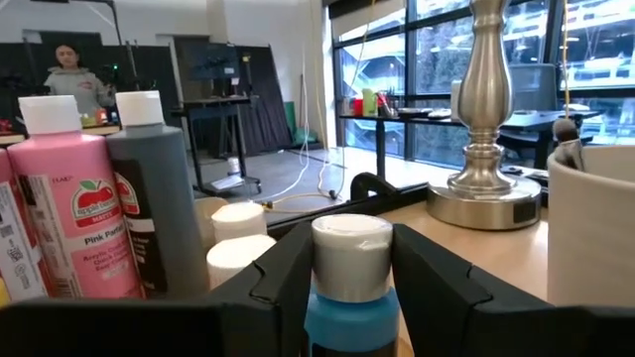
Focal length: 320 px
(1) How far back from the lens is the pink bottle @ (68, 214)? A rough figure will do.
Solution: Its depth is about 197 millimetres.
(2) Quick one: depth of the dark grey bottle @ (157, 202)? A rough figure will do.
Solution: 223 millimetres from the camera.
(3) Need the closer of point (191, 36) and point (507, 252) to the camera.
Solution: Point (507, 252) is closest.
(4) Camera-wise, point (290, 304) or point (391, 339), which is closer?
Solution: Pretty sure it's point (290, 304).
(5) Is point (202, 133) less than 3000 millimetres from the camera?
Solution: nope
